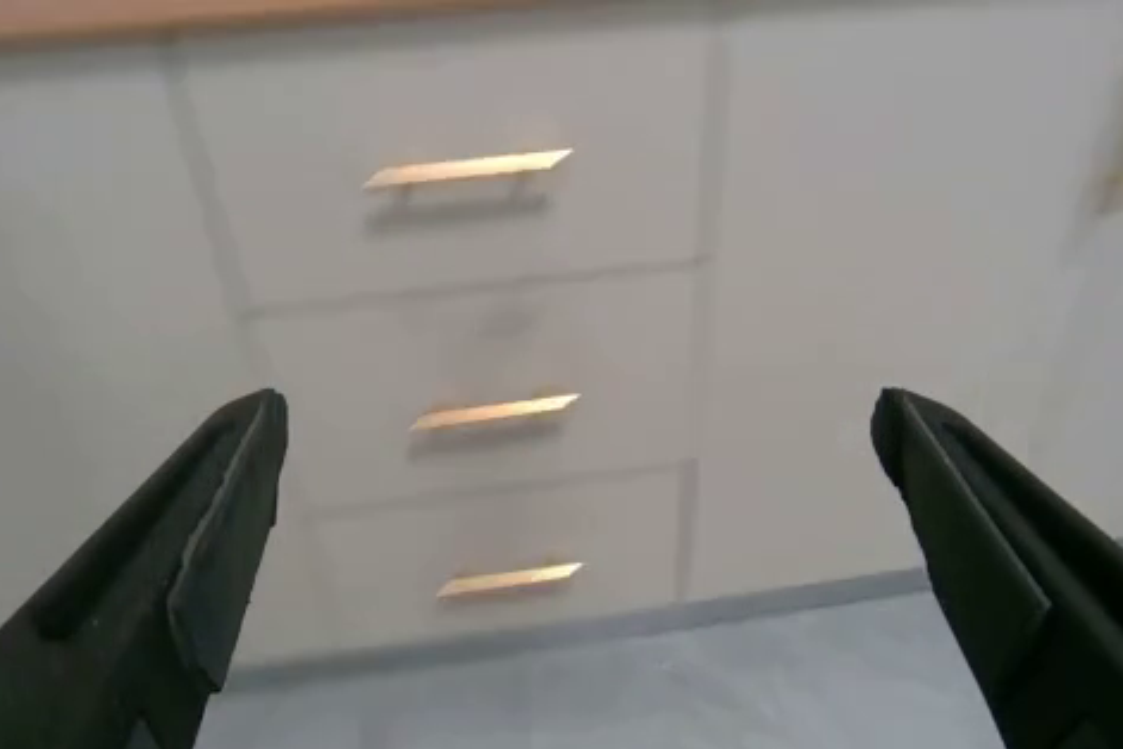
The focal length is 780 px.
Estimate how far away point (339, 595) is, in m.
0.846
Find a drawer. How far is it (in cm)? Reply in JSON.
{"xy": [327, 106], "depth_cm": 57.0}
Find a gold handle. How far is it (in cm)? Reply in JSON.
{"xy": [535, 163], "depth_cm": 59.8}
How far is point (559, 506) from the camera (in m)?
0.812
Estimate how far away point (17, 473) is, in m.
0.713
